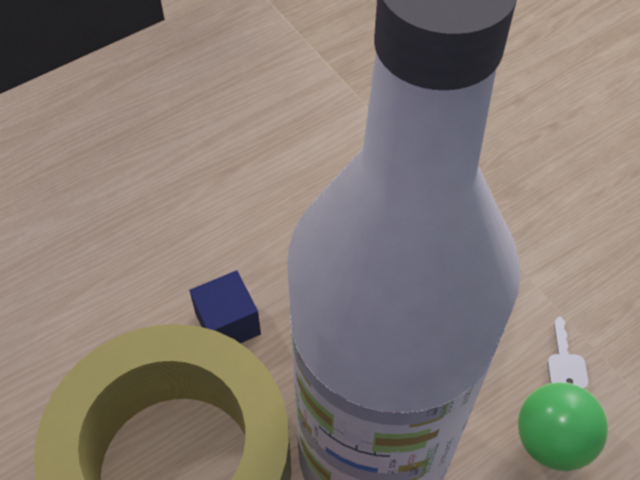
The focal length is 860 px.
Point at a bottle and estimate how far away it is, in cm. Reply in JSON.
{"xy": [405, 257], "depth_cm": 23.7}
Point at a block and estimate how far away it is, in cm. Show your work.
Pixel: (226, 307)
Opposite edges: (200, 322), (252, 300)
Apparent size = √((252 - 200)² + (322 - 300)²) = 56 px
True size ≈ 3.0 cm
Distance from the camera = focal length · true size / apparent size = 860 · 3.0 / 56 = 46.1 cm
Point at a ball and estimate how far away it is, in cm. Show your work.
Pixel: (562, 426)
Opposite edges: (518, 426), (607, 426)
Apparent size = 607 - 518 = 89 px
True size ≈ 4.1 cm
Distance from the camera = focal length · true size / apparent size = 860 · 4.1 / 89 = 39.6 cm
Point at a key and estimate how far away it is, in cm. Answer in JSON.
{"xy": [566, 362], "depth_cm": 46.0}
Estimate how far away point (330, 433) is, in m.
0.330
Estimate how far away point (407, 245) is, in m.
0.235
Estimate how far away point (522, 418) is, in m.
0.418
